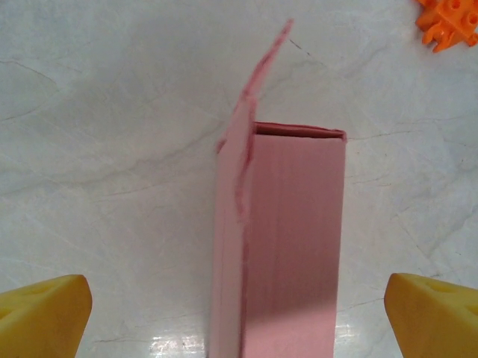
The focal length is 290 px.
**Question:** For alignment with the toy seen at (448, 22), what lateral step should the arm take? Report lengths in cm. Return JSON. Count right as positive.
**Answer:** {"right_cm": 14.4}

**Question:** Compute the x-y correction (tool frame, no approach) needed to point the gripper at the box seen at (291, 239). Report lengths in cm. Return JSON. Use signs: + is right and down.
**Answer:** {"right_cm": 1.8, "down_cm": -1.4}

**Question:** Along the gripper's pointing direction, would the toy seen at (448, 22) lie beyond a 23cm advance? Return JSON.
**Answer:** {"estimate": false}

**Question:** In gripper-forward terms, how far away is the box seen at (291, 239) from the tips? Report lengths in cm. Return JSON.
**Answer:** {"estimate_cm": 0.9}

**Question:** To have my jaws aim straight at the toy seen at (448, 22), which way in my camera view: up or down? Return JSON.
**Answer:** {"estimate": "up"}

